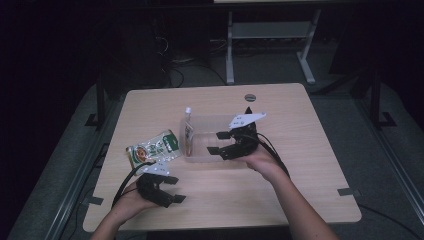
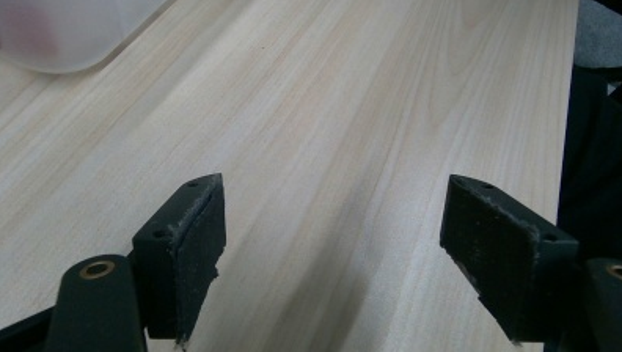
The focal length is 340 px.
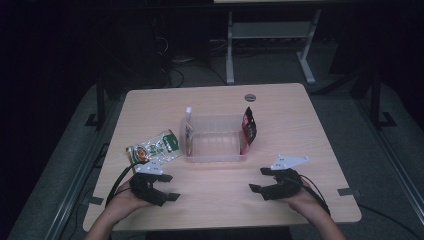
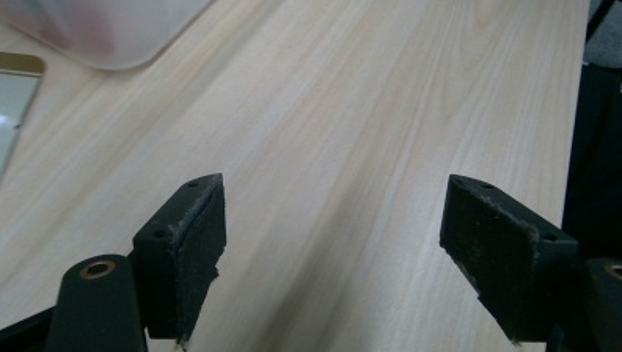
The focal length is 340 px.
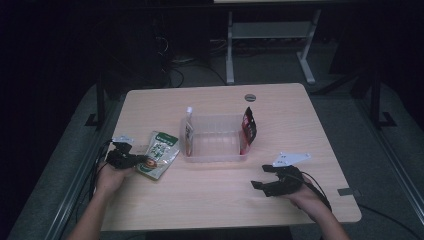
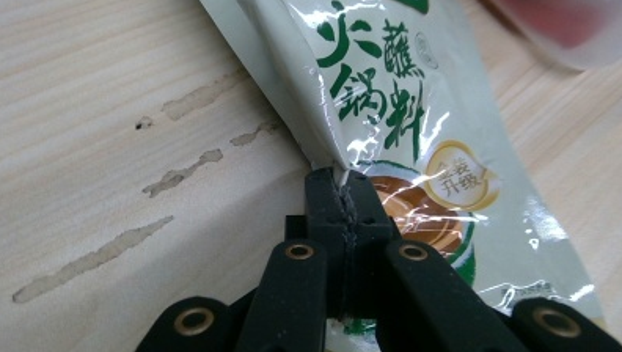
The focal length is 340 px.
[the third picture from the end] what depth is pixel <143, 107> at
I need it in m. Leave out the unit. 0.152
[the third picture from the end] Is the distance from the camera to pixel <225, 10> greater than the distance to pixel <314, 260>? yes
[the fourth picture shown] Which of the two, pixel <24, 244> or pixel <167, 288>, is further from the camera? pixel <24, 244>
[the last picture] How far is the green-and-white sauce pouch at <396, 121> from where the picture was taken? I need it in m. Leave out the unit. 0.116
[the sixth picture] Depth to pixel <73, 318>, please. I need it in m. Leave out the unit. 0.096
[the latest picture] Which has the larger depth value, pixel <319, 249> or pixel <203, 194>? pixel <203, 194>
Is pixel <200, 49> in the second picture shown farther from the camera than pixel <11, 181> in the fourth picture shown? yes
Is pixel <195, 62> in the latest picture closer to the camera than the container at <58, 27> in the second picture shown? no
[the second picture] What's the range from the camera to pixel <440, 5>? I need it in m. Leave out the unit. 0.207
